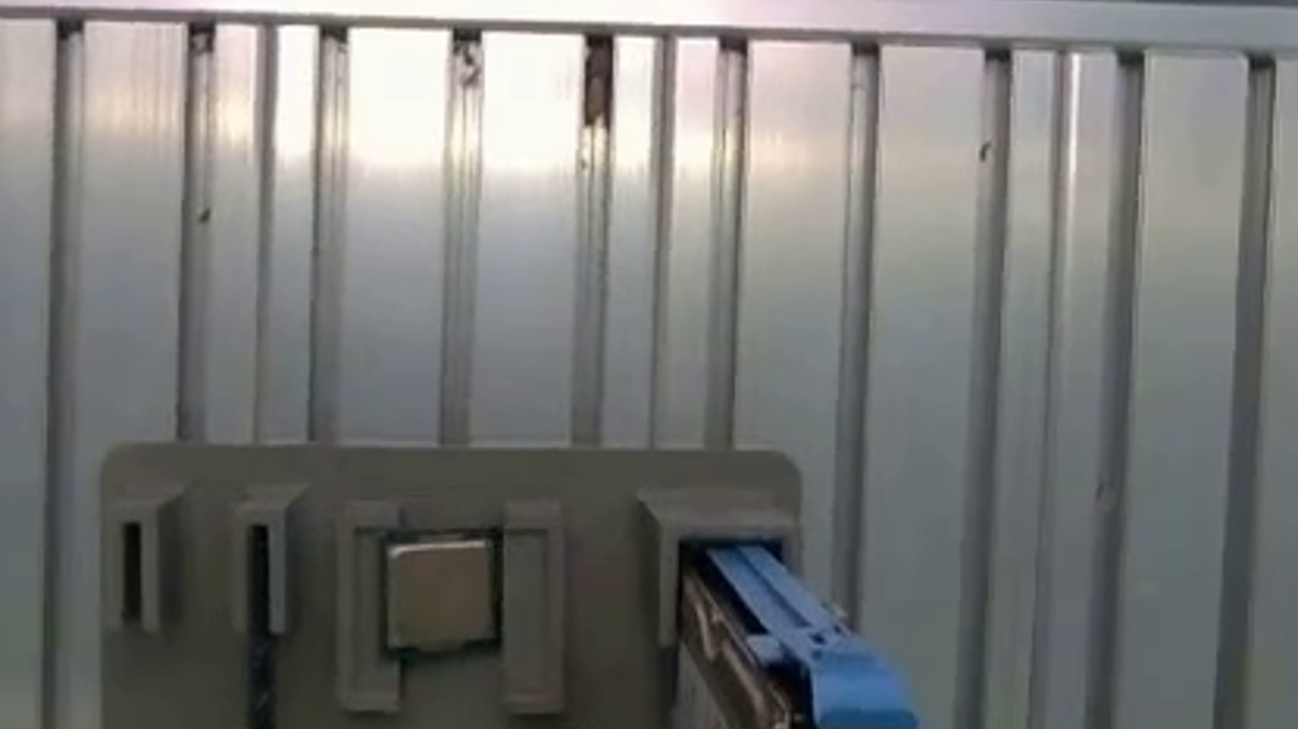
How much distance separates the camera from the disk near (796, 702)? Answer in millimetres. approximately 226 mm
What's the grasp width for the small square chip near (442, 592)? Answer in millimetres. approximately 32 mm
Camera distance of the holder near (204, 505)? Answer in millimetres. approximately 367 mm
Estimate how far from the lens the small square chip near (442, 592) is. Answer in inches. approximately 14.1 in
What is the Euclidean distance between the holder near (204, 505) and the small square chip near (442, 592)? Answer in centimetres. approximately 7.5 cm
